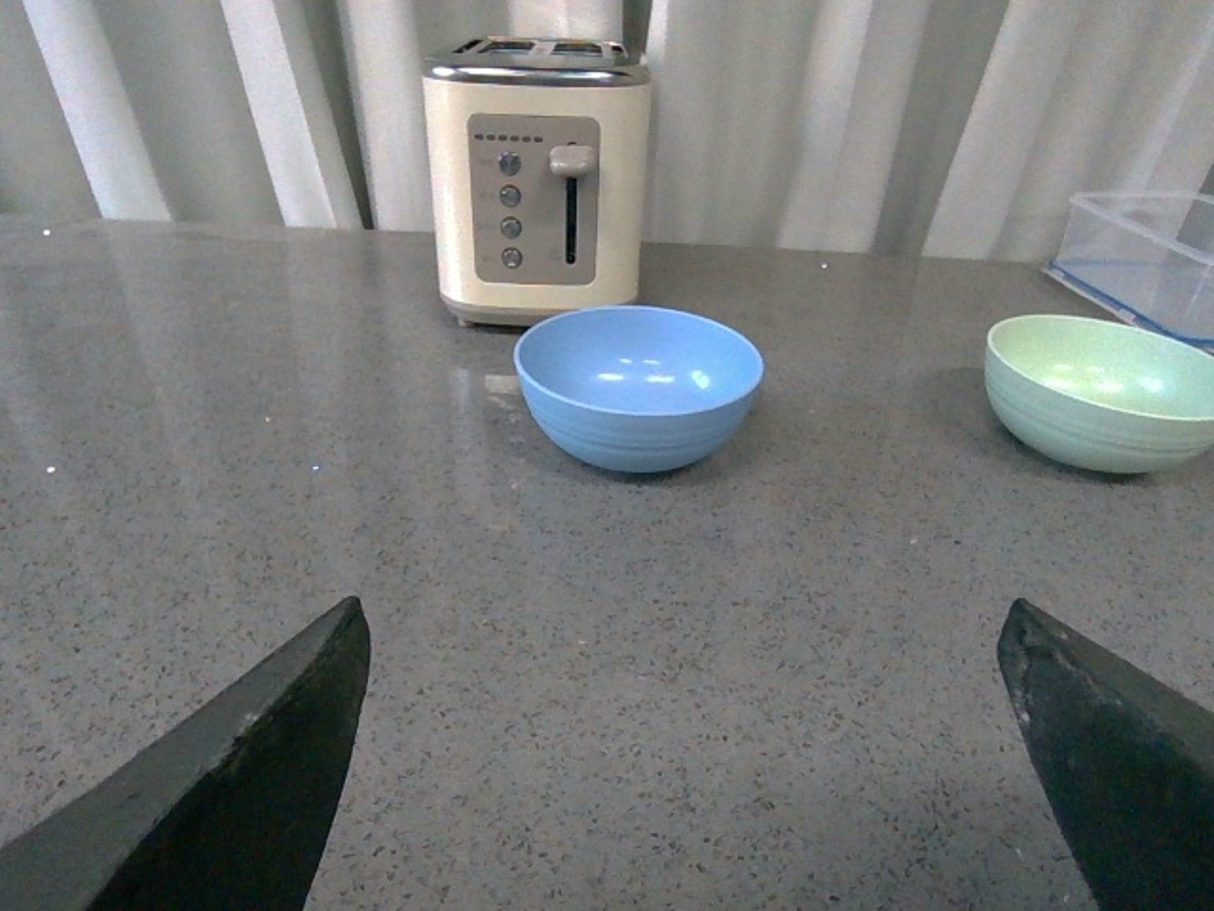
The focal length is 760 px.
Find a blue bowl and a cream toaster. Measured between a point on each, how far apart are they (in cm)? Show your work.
Blue bowl: at (638, 388), depth: about 47.7 cm
Cream toaster: at (539, 183), depth: about 49.6 cm
Gap in the image plane: about 15.1 cm
Depth gap = 49.6 - 47.7 = 1.9 cm
Straight-line distance = sqrt(gap in the image plane^2 + depth gap^2) = sqrt(15.1^2 + 1.9^2) = 15.2 cm
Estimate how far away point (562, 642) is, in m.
0.307
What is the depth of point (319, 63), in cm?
70.6
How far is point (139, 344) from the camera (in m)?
0.535
